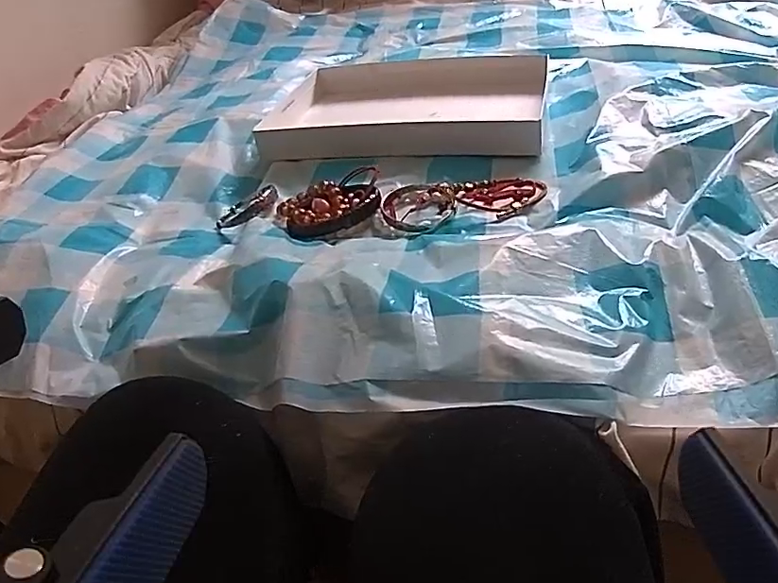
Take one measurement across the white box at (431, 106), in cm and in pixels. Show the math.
Real span: about 29.9 cm
Opposite edges: (276, 110), (543, 104)
Span in the image = sqrt((543 - 276)^2 + (110 - 104)^2) = 267 px
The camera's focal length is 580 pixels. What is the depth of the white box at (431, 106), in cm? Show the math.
Depth = focal length * real span / span in the image = 580 * 29.9 / 267 = 65.0 cm
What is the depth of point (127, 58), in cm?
85.9
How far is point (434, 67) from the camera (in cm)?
66.3
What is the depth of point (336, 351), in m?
0.308
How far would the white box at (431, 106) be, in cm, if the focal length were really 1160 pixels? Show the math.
Depth = focal length * real span / span in the image = 1160 * 29.9 / 267 = 129.9 cm
